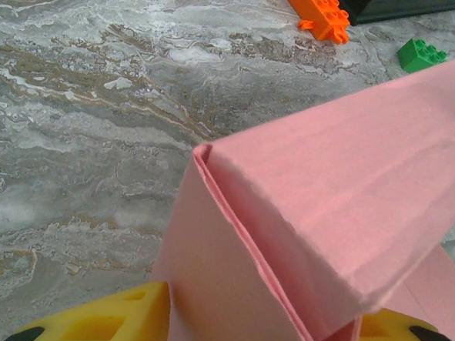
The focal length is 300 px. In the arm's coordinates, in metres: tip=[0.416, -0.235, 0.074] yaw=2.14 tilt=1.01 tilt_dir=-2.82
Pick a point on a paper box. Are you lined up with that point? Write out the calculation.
Paper box: pixel (316, 200)
Where the gripper would land if lowered vertically: (224, 298)
Gap right in the picture ≈ 0.009 m
Gap up in the picture ≈ 0.017 m
Picture right, in the arm's axes = (cos(yaw), sin(yaw)) = (cos(2.14), sin(2.14)) = (-0.539, 0.842)
Picture up, in the arm's axes = (-sin(yaw), cos(yaw)) = (-0.842, -0.539)
Move = gap right × picture right + gap up × picture up = 0.009 × (-0.539, 0.842) + 0.017 × (-0.842, -0.539) = (-0.019, -0.002) m
New position = tip + move = (0.416, -0.235) + (-0.019, -0.002) = (0.397, -0.237) m
Length of the move = √((-0.019)² + (-0.002)²) = 0.019 m
Lined up (within 0.02 m)? 0.019 < 0.02, so yes
